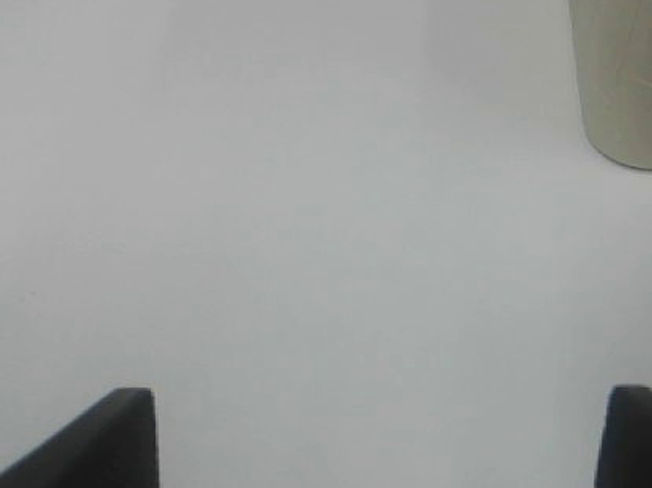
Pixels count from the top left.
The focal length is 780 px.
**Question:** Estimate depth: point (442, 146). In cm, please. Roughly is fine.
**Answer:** ~42 centimeters

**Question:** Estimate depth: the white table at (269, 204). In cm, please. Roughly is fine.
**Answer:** ~40 centimeters

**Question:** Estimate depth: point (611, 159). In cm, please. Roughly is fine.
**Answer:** ~41 centimeters

